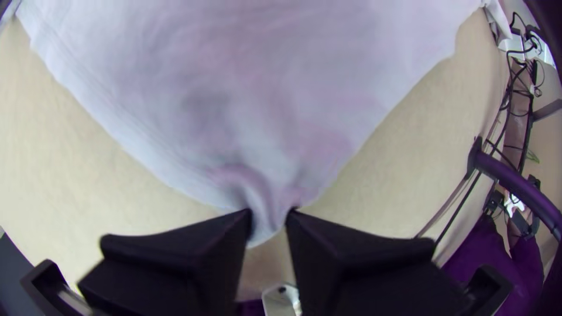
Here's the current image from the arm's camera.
The camera depth at the t-shirt at (270, 76) is 9.3 centimetres.
The depth of the surface at (395, 67) is 10.2 centimetres.
The nearer to the camera, of the surface at (324, 193) and the surface at (147, 169), is the surface at (147, 169).
The distance between the lens and the surface at (410, 105) is 11.6 centimetres.
Measured in 3D, the distance from the surface at (410, 105) to the t-shirt at (270, 76) is 10.4 centimetres.
The camera is separated from the surface at (160, 27) by 7.0 centimetres.
Of the surface at (325, 233) and the surface at (122, 204), the camera is closer to the surface at (325, 233).
